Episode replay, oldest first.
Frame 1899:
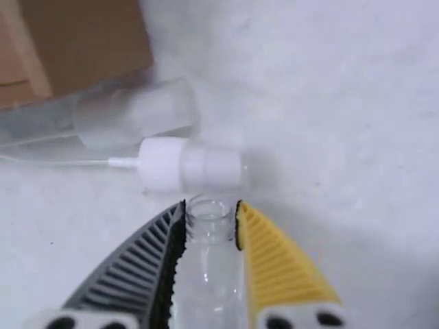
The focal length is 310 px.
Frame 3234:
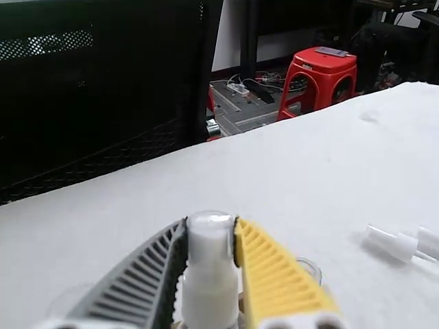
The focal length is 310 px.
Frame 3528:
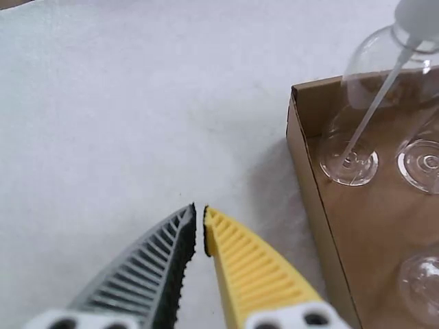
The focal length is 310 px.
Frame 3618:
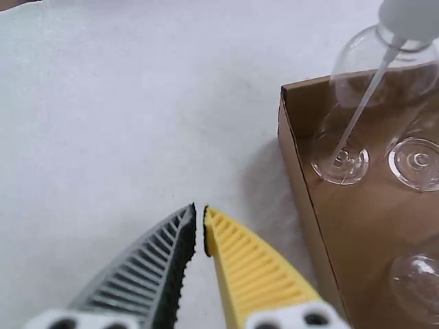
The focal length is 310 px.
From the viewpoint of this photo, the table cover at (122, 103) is 218 mm away.
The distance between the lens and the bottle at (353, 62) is 132 mm.
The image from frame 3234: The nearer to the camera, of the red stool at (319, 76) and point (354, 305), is point (354, 305).
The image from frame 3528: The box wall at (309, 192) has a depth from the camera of 159 mm.
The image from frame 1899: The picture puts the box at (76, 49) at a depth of 84 mm.
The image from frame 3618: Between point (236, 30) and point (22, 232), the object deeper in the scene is point (236, 30).
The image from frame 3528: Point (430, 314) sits 154 mm from the camera.
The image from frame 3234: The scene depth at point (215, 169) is 351 mm.
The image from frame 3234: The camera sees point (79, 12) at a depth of 360 mm.
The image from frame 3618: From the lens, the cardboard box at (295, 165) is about 155 mm away.
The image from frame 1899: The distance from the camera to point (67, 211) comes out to 167 mm.
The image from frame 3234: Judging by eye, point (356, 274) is 258 mm from the camera.
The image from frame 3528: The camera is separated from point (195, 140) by 202 mm.
